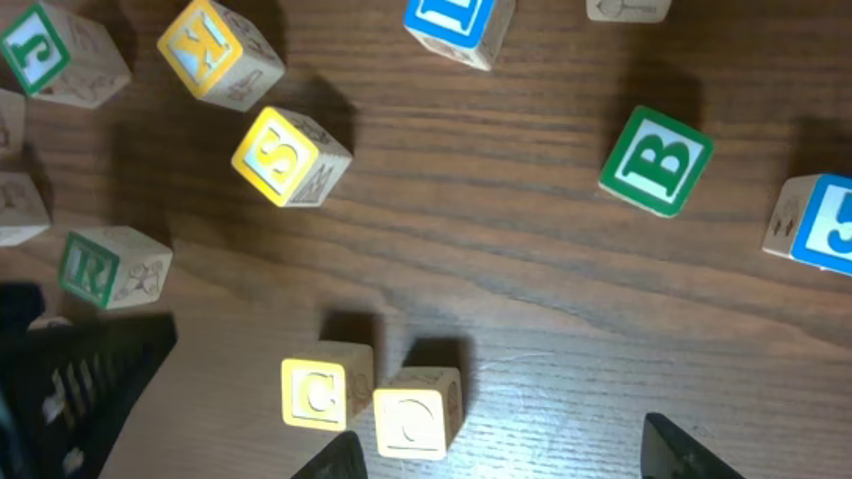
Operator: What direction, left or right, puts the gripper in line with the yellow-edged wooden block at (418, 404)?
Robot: Should be left.
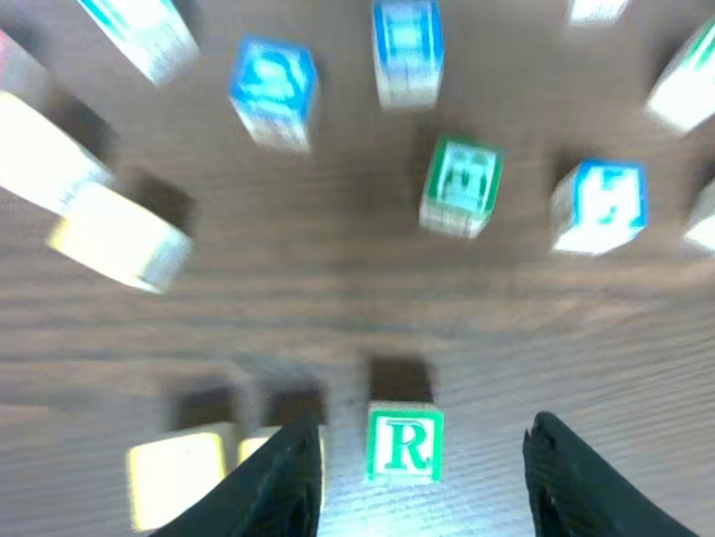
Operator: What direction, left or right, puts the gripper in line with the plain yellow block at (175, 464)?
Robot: Should be left.
